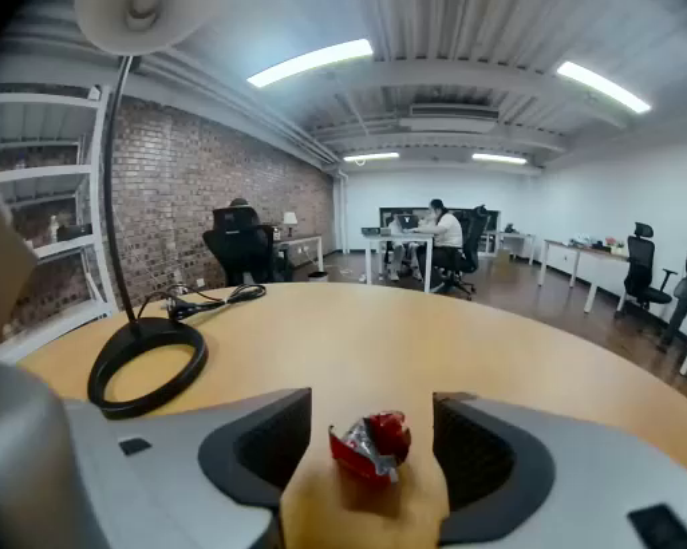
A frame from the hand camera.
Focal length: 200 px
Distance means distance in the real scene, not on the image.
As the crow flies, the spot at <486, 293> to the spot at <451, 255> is 0.811 m.
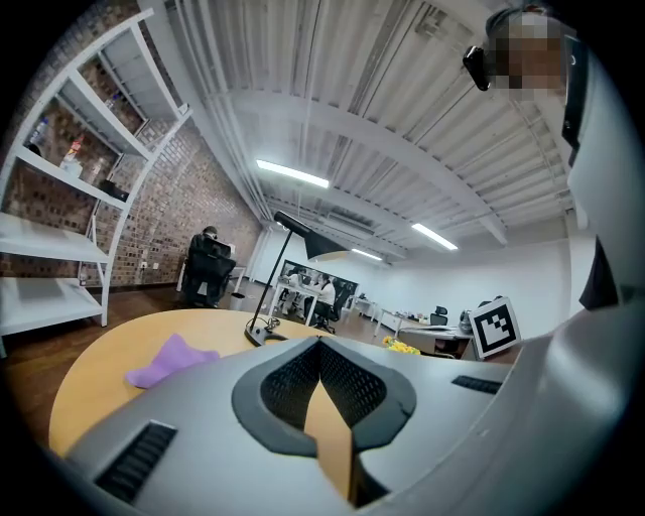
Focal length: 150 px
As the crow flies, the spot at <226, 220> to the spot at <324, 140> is 2.839 m.
